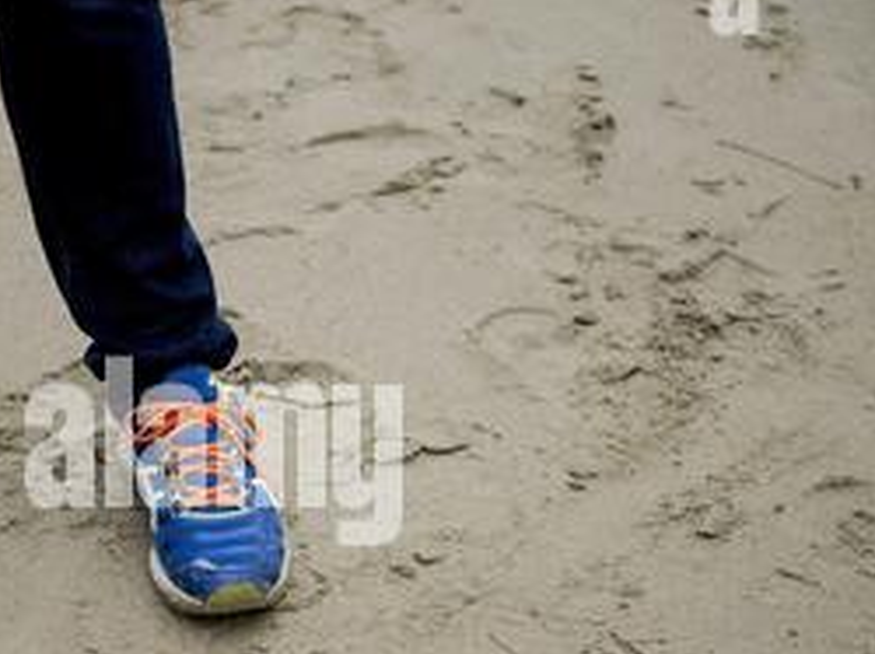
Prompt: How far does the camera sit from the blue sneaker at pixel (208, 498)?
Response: 1.52 m.

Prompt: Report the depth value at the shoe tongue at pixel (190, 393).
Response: 1.54 m.

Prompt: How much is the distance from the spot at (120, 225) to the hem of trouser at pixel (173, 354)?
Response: 0.12 m.

